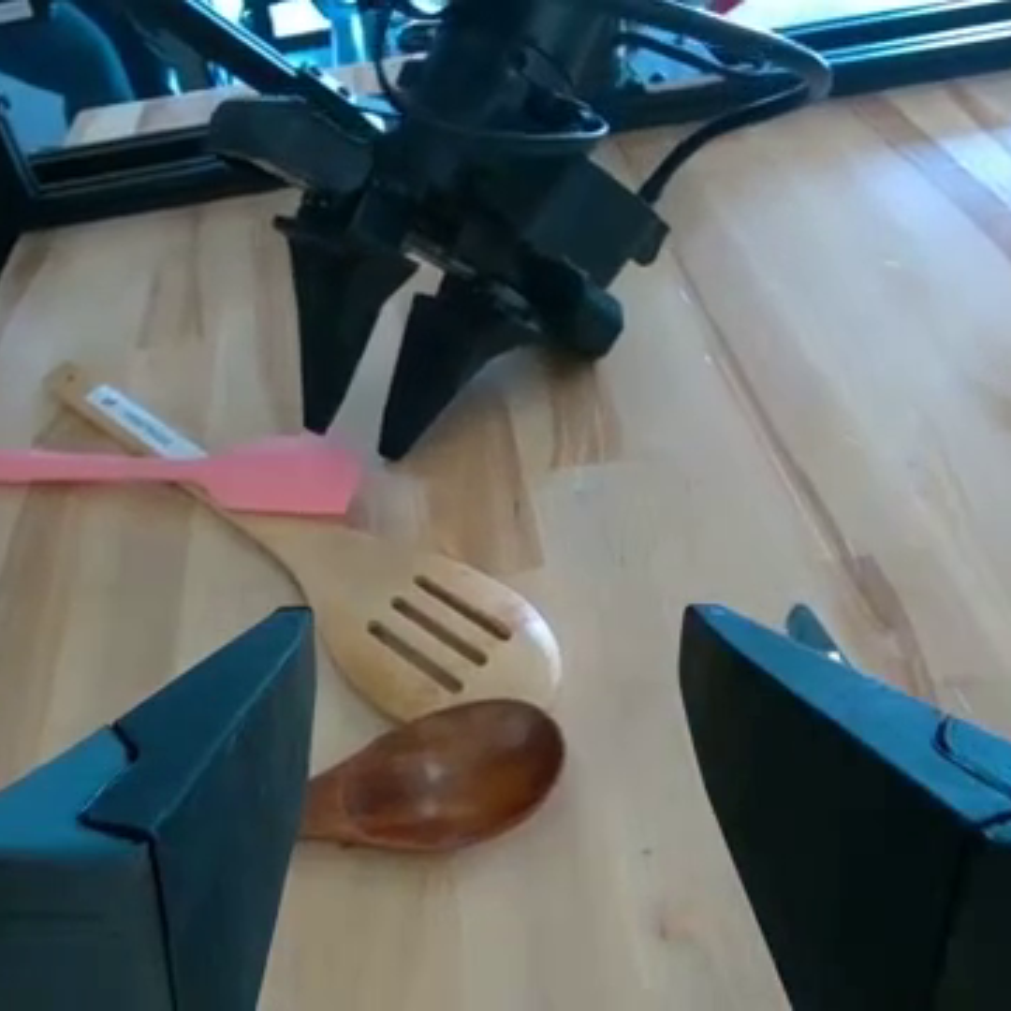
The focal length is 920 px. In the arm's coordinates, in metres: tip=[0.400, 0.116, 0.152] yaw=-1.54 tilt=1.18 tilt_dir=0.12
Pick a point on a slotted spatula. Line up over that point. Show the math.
Slotted spatula: pixel (439, 641)
Where the gripper would land: below the picture
Error right in the picture ~ -0.038 m
Error up in the picture ~ 0.119 m
Picture right, in the arm's axes = (cos(yaw), sin(yaw)) = (cos(-1.54), sin(-1.54)) = (0.031, -1.000)
Picture up, in the arm's axes = (-sin(yaw), cos(yaw)) = (1.000, 0.031)
Move = error right * picture right + error up * picture up = -0.038 * (0.031, -1.000) + 0.119 * (1.000, 0.031) = (0.118, 0.042) m
Goal = tip + move = (0.400, 0.116) + (0.118, 0.042) = (0.518, 0.158) m
Distance to move = sqrt(0.118**2 + 0.042**2) = 0.125 m
Lined up already (within 0.02 m)? 0.125 >= 0.02, so no
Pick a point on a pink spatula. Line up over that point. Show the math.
Pink spatula: pixel (287, 476)
Where the gripper would land: below the picture
Error right in the picture ~ -0.096 m
Error up in the picture ~ 0.198 m
Picture right, in the arm's axes = (cos(yaw), sin(yaw)) = (cos(-1.54), sin(-1.54)) = (0.031, -1.000)
Picture up, in the arm's axes = (-sin(yaw), cos(yaw)) = (1.000, 0.031)
Move = error right * picture right + error up * picture up = -0.096 * (0.031, -1.000) + 0.198 * (1.000, 0.031) = (0.195, 0.102) m
Goal = tip + move = (0.400, 0.116) + (0.195, 0.102) = (0.595, 0.218) m
Distance to move = sqrt(0.195**2 + 0.102**2) = 0.220 m
Lined up already (within 0.02 m)? 0.220 >= 0.02, so no
